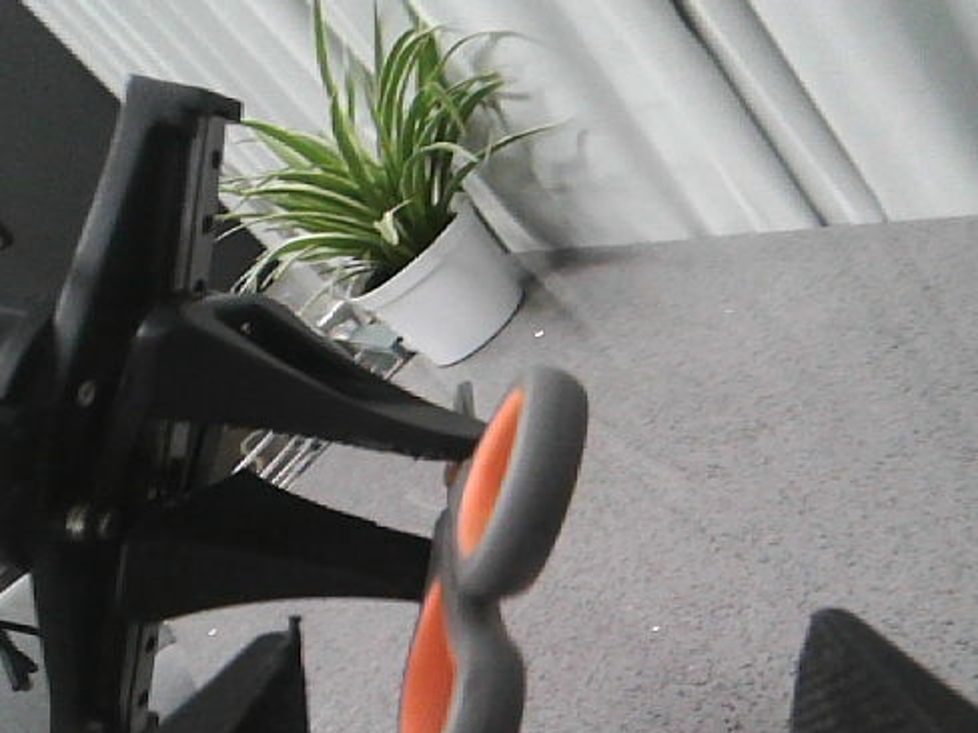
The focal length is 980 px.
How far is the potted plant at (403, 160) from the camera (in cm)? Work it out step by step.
Real span ≈ 29.2 cm
Opposite edges: (348, 292), (452, 45)
Span in pixels = √((452 − 348)² + (292 − 45)²) = 268 px
Depth = focal length × real span ÷ span in pixels = 980 × 29.2 ÷ 268 = 106.8 cm
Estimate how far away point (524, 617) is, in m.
0.676
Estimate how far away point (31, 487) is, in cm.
22.1
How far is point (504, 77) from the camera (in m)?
0.985
